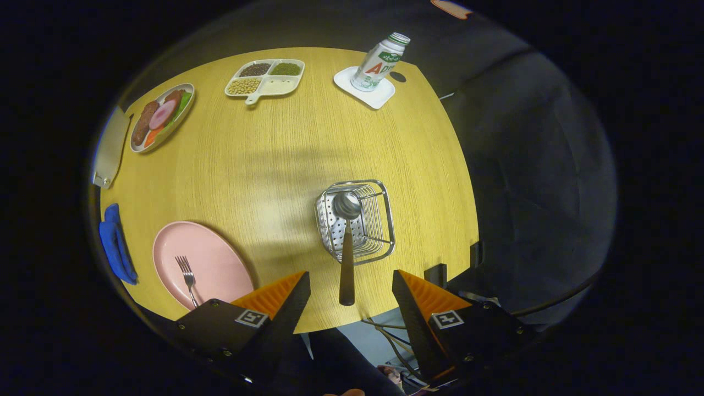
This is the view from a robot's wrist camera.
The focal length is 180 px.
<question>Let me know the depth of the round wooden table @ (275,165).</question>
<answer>About 26.1 centimetres.</answer>
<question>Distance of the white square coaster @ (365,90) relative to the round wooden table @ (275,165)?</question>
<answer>Close to 28.3 centimetres.</answer>
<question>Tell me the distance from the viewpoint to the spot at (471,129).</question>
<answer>The depth is 52.9 centimetres.</answer>
